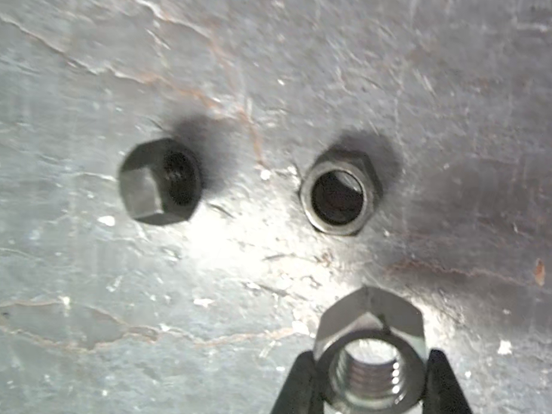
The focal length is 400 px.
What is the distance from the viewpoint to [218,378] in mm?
155

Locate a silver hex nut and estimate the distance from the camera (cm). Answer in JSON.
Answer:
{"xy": [371, 377], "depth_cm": 9.0}

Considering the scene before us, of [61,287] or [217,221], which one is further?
[61,287]

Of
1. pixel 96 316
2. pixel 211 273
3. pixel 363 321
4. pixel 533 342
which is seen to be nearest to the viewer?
pixel 363 321

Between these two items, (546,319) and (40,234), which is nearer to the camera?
(546,319)

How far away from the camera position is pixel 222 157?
130mm

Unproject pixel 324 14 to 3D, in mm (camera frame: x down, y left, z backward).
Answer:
(-50, -13, -106)

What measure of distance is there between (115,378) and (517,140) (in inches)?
6.19

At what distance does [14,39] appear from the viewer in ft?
0.470

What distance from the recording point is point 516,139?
9.7 cm

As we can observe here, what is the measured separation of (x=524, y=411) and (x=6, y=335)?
0.183 meters

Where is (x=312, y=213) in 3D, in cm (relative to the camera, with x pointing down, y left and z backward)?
(0.1, -1.1, -11.2)

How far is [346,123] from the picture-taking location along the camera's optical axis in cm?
11.3

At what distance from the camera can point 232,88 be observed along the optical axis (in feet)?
0.402

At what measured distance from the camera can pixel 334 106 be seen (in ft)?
0.370

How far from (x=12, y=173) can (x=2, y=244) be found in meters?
0.026

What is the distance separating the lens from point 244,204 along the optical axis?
0.434ft

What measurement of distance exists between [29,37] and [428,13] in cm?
12.2
